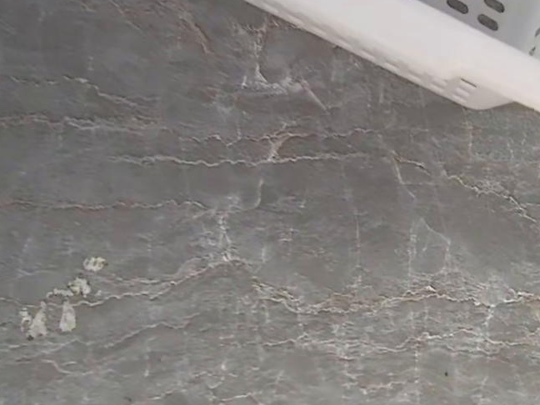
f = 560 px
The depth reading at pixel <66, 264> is 26 cm.
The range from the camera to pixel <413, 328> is 24 cm.
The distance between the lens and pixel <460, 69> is 16 cm.
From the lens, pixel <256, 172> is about 26 cm away.
